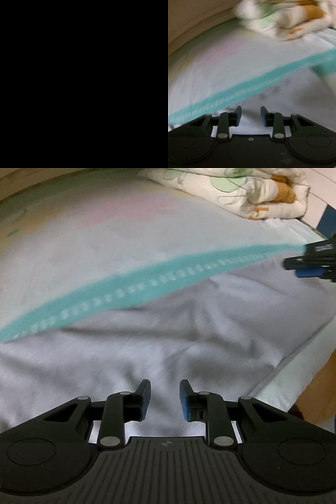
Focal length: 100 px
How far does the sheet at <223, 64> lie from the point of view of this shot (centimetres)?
48.4 centimeters
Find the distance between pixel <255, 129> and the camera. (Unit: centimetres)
23.3 centimeters
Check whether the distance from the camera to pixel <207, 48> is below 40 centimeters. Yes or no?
no
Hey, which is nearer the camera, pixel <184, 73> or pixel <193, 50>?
pixel <184, 73>
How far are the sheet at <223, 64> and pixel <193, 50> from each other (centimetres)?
62.5 centimeters
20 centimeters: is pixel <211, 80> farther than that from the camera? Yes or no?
yes
